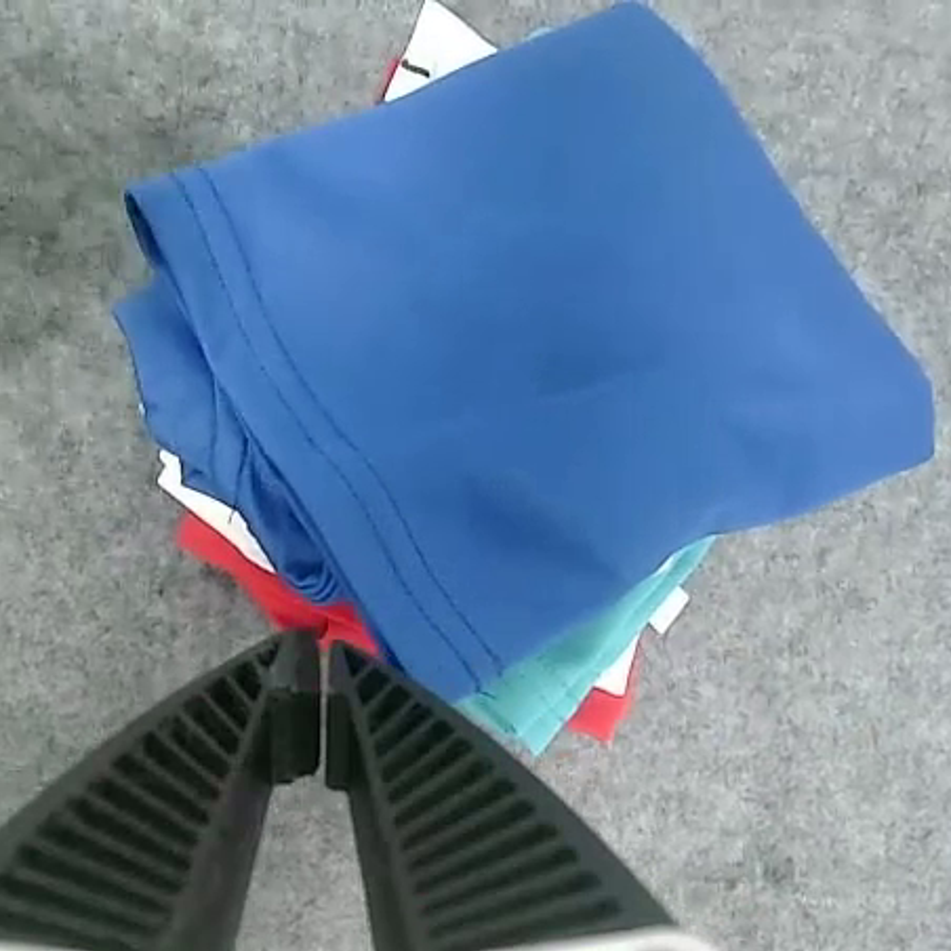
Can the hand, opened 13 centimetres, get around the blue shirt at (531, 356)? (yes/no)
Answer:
No.
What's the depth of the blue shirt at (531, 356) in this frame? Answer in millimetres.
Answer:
Around 230 millimetres.
